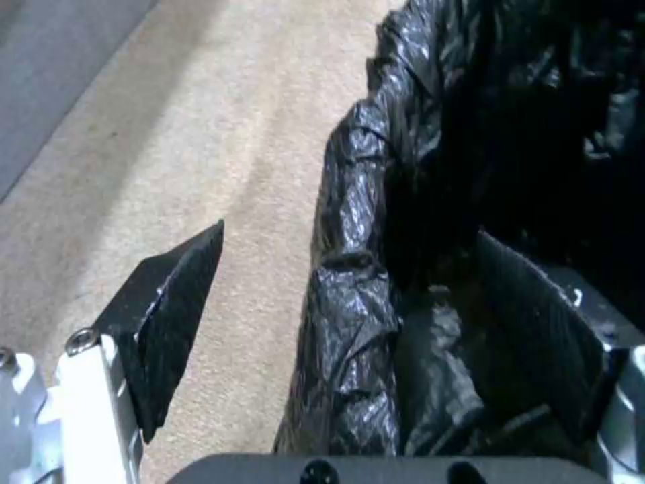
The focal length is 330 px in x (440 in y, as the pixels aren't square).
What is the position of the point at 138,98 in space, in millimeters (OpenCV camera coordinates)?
(-241, -138, 425)

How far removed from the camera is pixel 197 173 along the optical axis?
15.57 inches

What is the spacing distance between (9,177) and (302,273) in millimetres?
324

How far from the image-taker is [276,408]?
0.32m

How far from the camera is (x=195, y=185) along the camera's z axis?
15.37 inches

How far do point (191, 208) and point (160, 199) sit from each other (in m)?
0.04

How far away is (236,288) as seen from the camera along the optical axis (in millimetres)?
354

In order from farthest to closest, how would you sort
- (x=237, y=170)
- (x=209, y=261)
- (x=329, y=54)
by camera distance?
(x=329, y=54) > (x=237, y=170) > (x=209, y=261)

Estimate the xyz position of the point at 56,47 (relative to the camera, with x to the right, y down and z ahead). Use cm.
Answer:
(-29.4, -15.9, 35.8)

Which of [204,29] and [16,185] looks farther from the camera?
[204,29]

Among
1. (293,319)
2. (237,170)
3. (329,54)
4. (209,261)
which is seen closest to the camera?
(209,261)

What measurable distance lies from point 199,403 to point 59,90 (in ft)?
1.04

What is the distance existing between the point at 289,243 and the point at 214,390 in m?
0.14

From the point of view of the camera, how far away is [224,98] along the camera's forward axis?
0.43m

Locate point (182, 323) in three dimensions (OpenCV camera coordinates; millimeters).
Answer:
(-37, 17, 86)

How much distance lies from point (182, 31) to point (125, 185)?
0.19 meters

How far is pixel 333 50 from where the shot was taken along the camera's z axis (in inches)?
18.22

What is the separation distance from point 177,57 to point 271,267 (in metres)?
0.27

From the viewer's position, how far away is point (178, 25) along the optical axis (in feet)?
1.53

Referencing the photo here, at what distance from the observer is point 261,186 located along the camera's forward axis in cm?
39.2

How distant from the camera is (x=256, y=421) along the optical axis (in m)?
0.32

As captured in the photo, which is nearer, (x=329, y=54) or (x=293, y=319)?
(x=293, y=319)

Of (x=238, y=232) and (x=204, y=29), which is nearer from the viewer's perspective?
(x=238, y=232)
